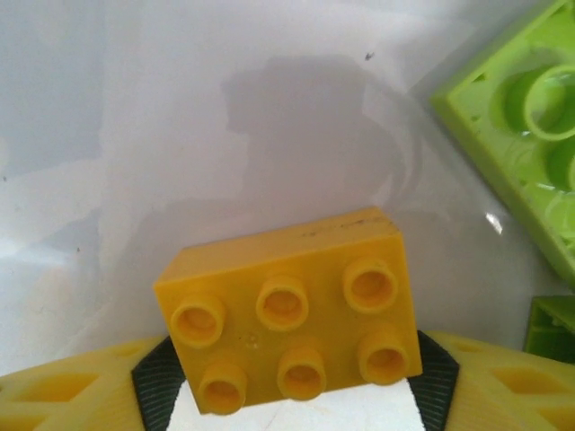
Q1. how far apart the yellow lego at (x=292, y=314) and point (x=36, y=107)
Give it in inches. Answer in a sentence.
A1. I'd say 3 inches.

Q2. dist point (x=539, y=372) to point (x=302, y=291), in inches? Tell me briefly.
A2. About 2 inches.

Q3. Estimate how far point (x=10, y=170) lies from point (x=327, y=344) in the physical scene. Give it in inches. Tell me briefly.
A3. About 3 inches apart.

